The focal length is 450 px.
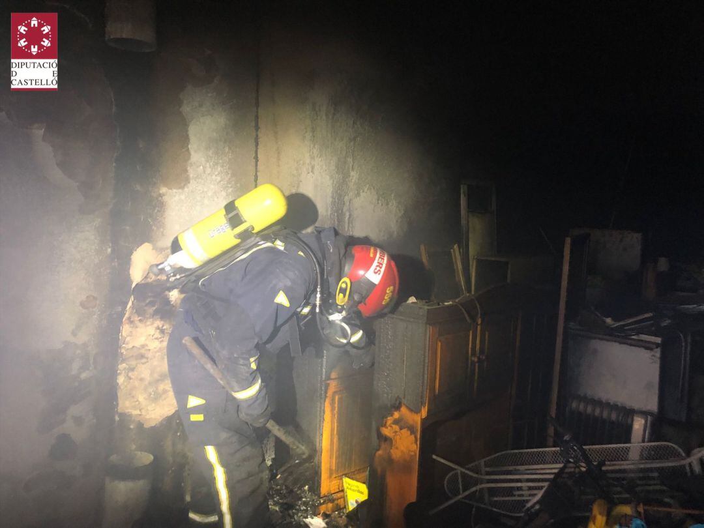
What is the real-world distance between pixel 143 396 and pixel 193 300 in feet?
3.44

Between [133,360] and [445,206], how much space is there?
3883mm

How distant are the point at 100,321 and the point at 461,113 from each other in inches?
183

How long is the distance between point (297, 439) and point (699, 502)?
3.04m

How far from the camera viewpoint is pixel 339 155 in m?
4.50

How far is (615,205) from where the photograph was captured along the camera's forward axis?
25.2 feet

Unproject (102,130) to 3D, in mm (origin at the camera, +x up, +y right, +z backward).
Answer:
(992, -1852, -3328)

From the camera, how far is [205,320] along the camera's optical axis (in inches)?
120

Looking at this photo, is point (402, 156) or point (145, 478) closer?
point (145, 478)

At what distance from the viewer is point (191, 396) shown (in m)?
3.13

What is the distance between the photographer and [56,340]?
10.7 feet

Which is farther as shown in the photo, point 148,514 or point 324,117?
point 324,117

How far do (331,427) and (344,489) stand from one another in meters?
0.63

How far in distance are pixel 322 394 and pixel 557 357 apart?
7.98ft

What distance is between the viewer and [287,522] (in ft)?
12.1

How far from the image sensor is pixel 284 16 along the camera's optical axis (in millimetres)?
4059

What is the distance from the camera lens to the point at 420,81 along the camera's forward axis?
5133 mm

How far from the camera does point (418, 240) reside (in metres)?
5.41

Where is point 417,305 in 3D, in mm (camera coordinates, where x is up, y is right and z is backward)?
(-308, 488, -3346)

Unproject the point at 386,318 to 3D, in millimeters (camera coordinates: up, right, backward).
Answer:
(-428, 269, -3533)

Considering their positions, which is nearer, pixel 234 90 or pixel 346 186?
pixel 234 90
